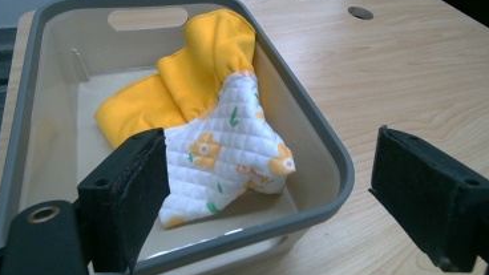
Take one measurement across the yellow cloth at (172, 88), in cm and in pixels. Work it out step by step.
Actual size ≈ 16.3 cm
Opposite edges: (110, 142), (247, 24)
Size in pixels = √((247 - 110)² + (142 - 24)²) = 181 px
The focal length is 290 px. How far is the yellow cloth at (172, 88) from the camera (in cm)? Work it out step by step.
Depth = focal length · actual size / size in pixels = 290 · 16.3 / 181 = 26.1 cm
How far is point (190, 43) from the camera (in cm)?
26.1
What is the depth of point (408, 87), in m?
0.398
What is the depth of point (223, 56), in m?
0.231
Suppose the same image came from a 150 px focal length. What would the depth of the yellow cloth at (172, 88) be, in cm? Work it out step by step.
Depth = focal length · actual size / size in pixels = 150 · 16.3 / 181 = 13.5 cm
